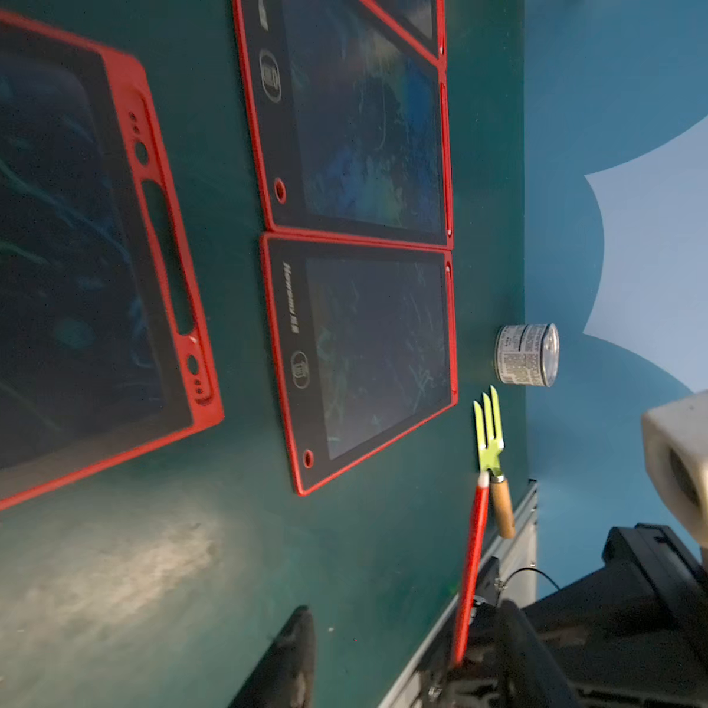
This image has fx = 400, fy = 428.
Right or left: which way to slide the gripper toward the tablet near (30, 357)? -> Left!
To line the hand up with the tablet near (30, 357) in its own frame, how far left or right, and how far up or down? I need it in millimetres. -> The in-plane displacement from the gripper axis to the tablet near (30, 357) amounts to 130 millimetres left and 33 millimetres up.
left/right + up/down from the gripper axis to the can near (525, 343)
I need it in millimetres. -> Aligning the claw with the can near (525, 343) in the gripper's frame takes 142 millimetres right and 90 millimetres down.
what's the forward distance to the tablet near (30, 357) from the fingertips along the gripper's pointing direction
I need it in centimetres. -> Approximately 6.2 centimetres.
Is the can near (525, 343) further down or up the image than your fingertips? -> In the image, the can near (525, 343) appears further up.
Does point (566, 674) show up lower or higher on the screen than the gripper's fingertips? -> In the picture, point (566, 674) appears lower than the gripper's fingertips.
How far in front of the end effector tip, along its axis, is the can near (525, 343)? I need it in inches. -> Approximately 14.8 inches.
